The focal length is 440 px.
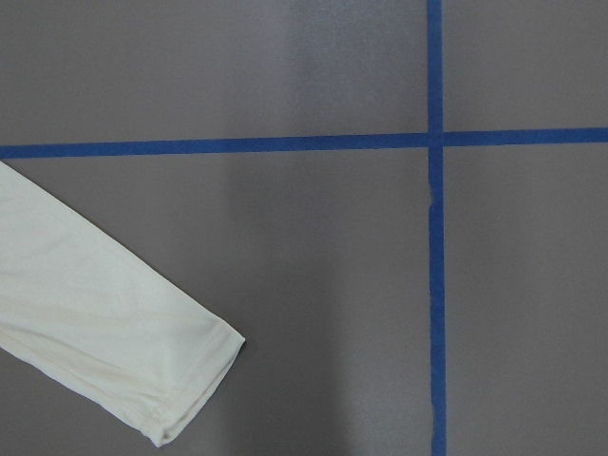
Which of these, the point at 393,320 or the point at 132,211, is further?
the point at 132,211

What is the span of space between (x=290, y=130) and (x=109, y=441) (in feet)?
0.886

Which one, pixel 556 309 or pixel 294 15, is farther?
pixel 294 15

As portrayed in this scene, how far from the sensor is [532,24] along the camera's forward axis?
11.90 inches

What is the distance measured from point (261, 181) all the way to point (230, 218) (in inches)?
1.40

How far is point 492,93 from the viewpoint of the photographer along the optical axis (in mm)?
304

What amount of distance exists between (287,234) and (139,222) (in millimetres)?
113

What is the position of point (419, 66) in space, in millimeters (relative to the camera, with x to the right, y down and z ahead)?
(81, -113, 310)

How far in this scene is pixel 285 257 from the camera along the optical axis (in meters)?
0.318

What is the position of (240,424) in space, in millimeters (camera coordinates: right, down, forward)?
(-47, 145, 321)

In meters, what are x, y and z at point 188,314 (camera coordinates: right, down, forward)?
(-0.085, 0.065, 0.322)

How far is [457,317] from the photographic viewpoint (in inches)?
12.01

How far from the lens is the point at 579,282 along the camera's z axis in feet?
0.975

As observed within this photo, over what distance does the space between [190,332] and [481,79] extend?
0.899ft

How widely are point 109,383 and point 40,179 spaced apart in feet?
0.540

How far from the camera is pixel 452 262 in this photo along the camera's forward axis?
0.306 m

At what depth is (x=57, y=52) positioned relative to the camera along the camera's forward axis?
0.338 m

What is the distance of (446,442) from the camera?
305 mm

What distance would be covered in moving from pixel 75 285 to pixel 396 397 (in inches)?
9.91

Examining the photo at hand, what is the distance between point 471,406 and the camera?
0.996 ft

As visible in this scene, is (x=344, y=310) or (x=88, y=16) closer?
(x=344, y=310)
